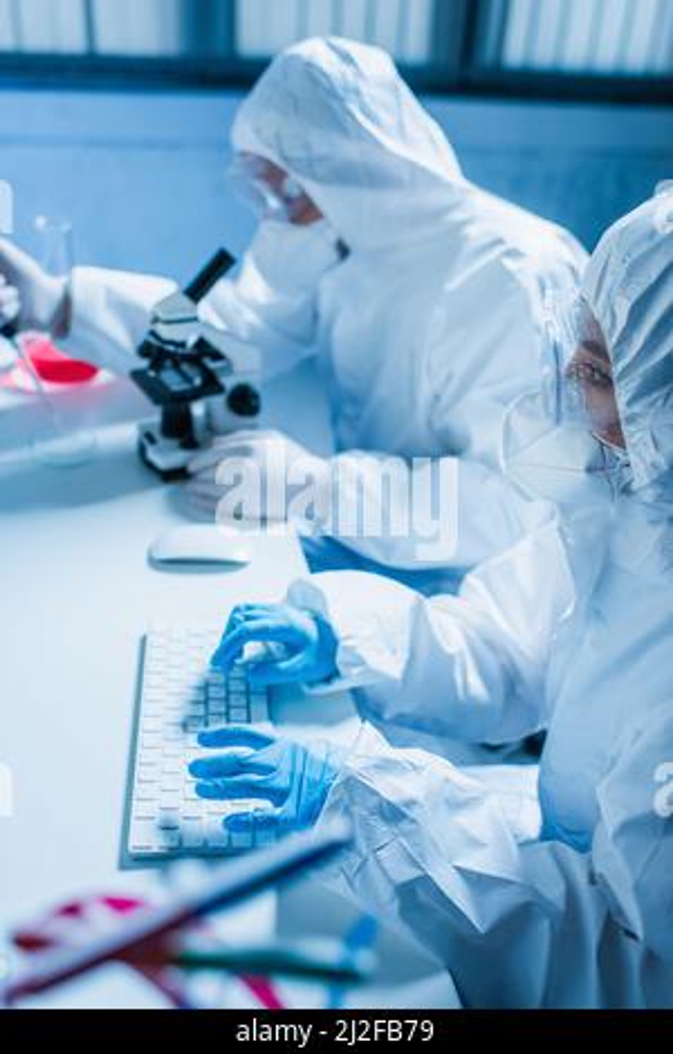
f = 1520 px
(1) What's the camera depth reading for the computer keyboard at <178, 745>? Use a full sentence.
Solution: In camera coordinates, the computer keyboard at <178, 745> has a depth of 1.61 m.
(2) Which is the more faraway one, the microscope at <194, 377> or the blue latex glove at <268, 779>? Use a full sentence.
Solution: Of the microscope at <194, 377> and the blue latex glove at <268, 779>, the more remote from the camera is the microscope.
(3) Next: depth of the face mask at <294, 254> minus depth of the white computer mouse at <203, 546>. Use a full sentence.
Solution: How much farther the face mask at <294, 254> is than the white computer mouse at <203, 546> from the camera: 0.54 m.
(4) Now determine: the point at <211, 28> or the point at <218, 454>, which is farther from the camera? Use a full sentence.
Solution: Of the two, the point at <211, 28> and the point at <218, 454>, the farther is the point at <211, 28>.
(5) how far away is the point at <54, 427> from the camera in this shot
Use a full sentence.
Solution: The camera's distance to the point at <54, 427> comes out to 2.23 m.
